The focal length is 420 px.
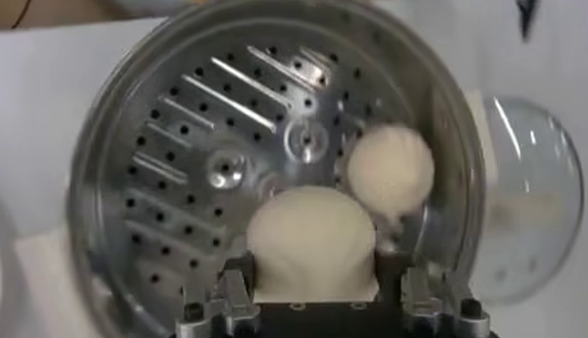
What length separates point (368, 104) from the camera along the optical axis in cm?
37.2

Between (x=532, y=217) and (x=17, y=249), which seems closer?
(x=17, y=249)

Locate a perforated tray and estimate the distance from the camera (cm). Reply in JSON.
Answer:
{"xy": [193, 141], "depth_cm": 33.3}

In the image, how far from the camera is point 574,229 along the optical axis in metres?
0.628

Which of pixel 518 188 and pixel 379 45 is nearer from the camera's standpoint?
pixel 379 45

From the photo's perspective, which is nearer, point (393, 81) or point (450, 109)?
point (450, 109)

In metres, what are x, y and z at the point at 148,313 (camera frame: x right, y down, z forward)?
(-0.113, 0.112, 0.329)

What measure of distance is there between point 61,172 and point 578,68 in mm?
705

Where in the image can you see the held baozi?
(311,242)

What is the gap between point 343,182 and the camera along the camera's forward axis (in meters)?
0.368

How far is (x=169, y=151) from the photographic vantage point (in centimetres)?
32.9

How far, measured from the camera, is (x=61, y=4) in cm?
109.7

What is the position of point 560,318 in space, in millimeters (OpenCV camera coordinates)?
(411, 229, 639)

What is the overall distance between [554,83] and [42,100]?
662mm

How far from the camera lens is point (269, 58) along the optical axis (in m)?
0.344

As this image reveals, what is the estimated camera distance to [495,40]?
572 millimetres

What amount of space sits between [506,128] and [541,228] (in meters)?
0.159

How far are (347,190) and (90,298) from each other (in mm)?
212

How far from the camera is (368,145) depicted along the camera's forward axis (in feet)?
1.158
